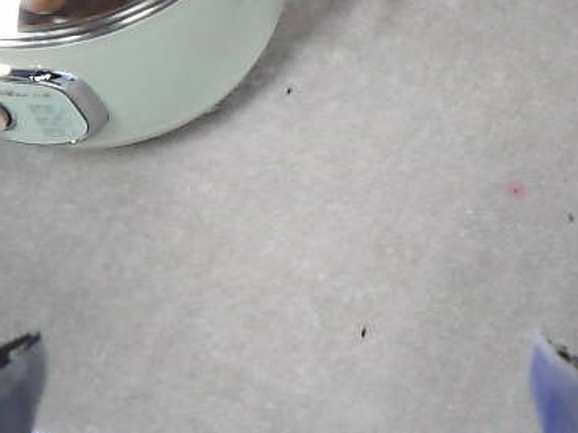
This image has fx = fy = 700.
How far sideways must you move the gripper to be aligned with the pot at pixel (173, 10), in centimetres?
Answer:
6.0 centimetres left
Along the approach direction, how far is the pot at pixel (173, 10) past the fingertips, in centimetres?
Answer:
roughly 23.2 centimetres
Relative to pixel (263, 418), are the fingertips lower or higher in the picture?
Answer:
higher
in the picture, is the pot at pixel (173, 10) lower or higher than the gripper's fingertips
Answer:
higher
